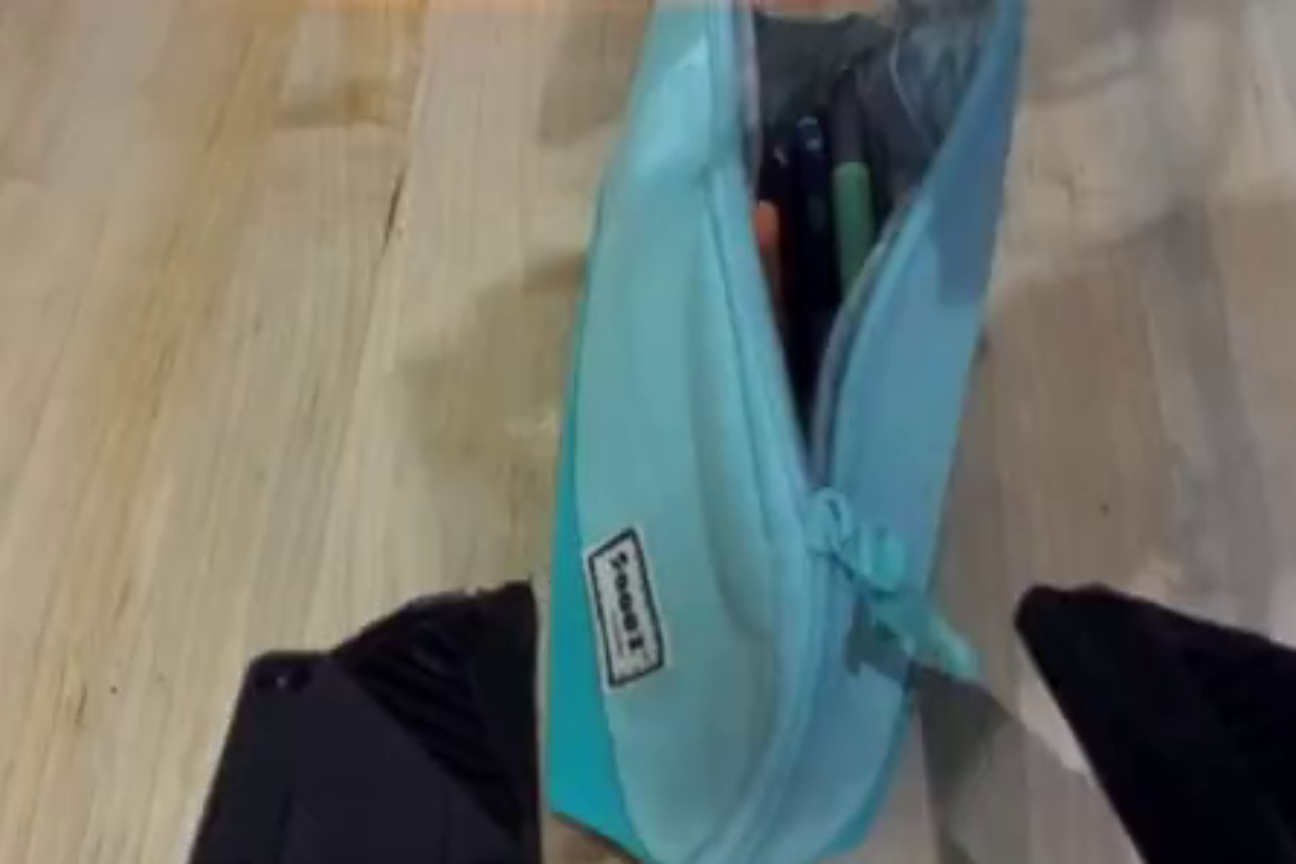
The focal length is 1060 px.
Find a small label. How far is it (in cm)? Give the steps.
Position in the image: (630, 636)
Edge pixels: (612, 541), (638, 678)
Size in the image = sqrt((638 - 612)**2 + (678 - 541)**2) = 139 px
Real size ~ 3.1 cm
Depth = focal length * real size / size in the image = 1060 * 3.1 / 139 = 23.6 cm
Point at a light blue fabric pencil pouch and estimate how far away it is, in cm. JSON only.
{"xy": [746, 624], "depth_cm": 19.9}
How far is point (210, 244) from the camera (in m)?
0.334
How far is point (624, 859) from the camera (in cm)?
25.1
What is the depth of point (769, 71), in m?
0.298
